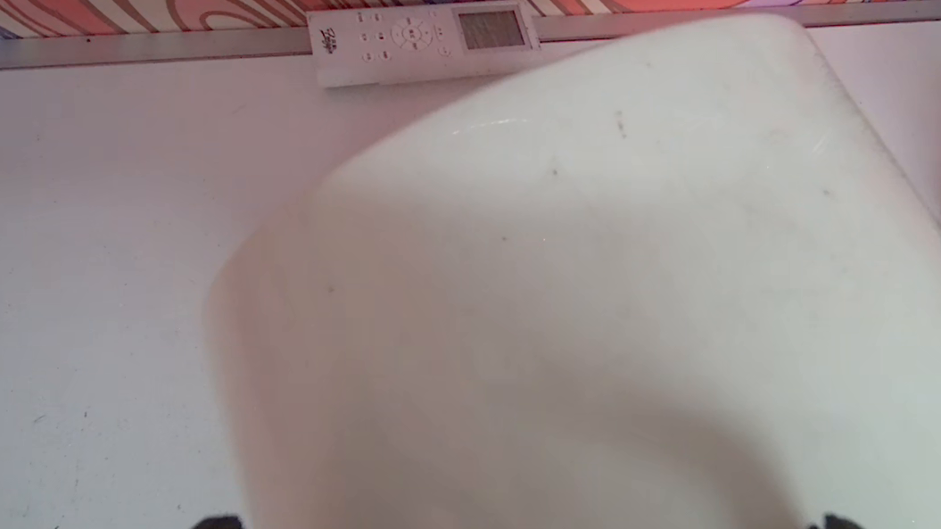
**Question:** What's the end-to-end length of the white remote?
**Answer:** 0.150 m

